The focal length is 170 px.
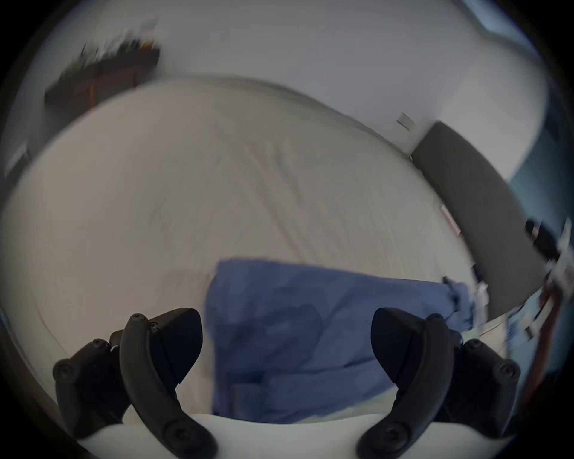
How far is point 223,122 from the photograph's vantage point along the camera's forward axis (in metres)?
0.285

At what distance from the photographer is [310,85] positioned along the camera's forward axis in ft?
2.941

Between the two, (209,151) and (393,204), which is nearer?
(209,151)

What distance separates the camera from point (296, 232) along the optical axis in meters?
0.198

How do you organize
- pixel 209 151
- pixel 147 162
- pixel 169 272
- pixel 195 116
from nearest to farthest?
1. pixel 169 272
2. pixel 147 162
3. pixel 209 151
4. pixel 195 116

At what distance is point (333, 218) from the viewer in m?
0.240

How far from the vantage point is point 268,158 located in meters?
0.262

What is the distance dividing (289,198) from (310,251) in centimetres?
7.9

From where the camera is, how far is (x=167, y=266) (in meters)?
0.122

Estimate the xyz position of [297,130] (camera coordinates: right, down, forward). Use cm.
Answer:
(2.6, -25.4, 38.3)

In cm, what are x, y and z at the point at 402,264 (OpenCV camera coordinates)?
(20.6, 6.1, 25.5)

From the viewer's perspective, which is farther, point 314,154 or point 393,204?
point 393,204

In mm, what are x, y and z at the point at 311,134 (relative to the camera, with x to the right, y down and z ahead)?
(64, -256, 403)

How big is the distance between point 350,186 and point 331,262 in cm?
19.1

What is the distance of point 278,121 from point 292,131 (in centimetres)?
5.3

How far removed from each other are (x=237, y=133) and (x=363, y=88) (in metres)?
1.219

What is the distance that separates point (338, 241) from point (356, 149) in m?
0.409

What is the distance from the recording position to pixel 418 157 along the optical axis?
1148mm

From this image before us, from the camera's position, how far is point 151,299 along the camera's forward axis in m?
0.101

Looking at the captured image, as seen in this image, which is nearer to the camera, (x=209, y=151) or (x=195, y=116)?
(x=209, y=151)

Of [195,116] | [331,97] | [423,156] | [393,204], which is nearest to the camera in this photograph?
[195,116]

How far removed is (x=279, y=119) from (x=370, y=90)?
1084 mm

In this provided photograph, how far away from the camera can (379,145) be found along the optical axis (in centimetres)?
70.4
